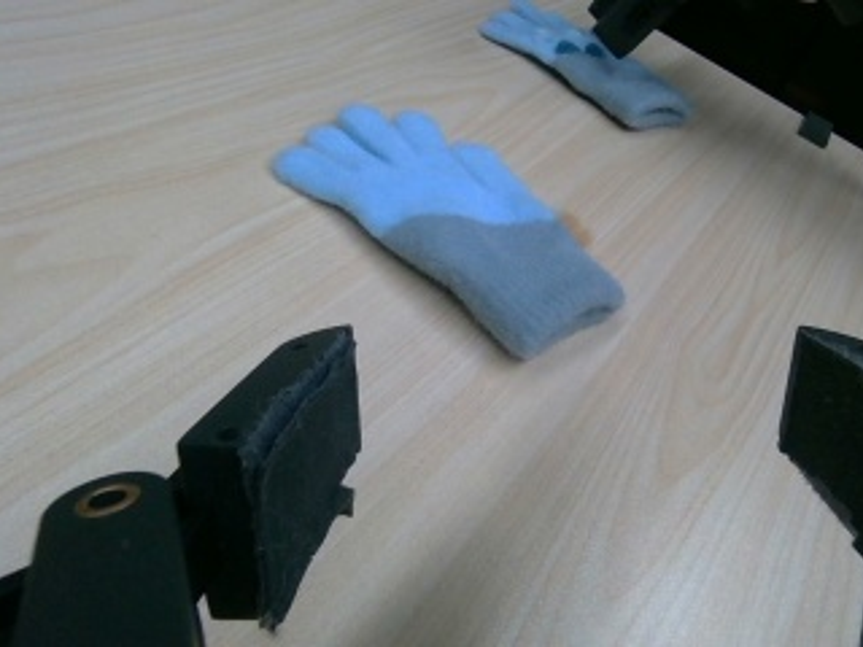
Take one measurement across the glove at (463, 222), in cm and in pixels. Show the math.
Real size ≈ 13.1 cm
Endpoints: (333, 126), (597, 322)
Size in the image = √((597 - 333)² + (322 - 126)²) = 329 px
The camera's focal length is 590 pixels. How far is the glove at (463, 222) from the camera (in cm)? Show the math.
Distance from the camera = focal length × real size / size in the image = 590 × 13.1 / 329 = 23.5 cm
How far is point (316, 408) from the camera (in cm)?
7.9
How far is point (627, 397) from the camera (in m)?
0.198
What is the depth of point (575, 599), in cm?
14.9
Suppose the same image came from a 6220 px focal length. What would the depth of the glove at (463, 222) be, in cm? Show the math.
Distance from the camera = focal length × real size / size in the image = 6220 × 13.1 / 329 = 247.7 cm
